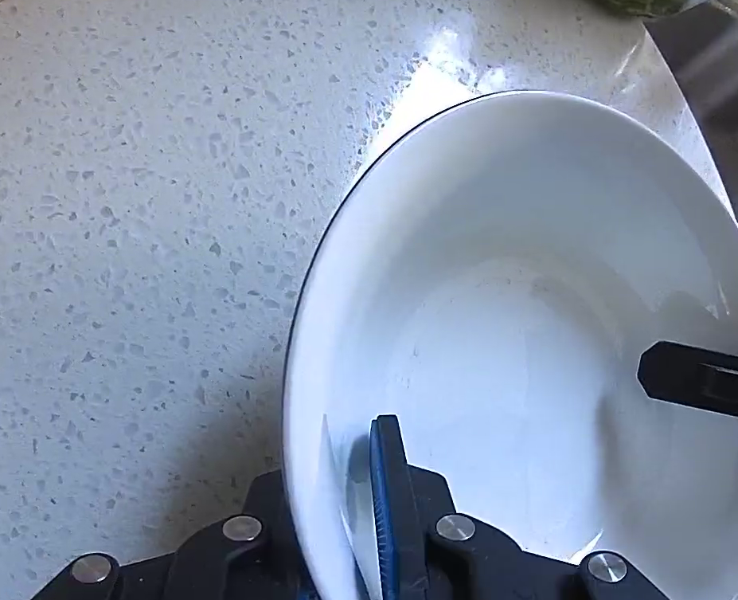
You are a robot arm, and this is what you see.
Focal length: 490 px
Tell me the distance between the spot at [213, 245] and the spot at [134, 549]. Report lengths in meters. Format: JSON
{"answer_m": 0.096}
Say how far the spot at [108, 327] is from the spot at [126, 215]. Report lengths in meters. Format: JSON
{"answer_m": 0.036}
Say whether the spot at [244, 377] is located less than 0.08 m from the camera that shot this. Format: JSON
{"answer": false}
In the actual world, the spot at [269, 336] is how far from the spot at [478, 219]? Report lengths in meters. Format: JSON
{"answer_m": 0.070}
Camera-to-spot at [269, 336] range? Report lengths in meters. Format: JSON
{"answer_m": 0.147}
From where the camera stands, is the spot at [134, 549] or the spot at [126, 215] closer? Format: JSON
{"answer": "spot at [134, 549]"}
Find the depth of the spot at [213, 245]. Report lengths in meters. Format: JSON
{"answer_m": 0.148}
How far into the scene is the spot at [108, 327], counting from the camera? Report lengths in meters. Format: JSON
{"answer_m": 0.131}
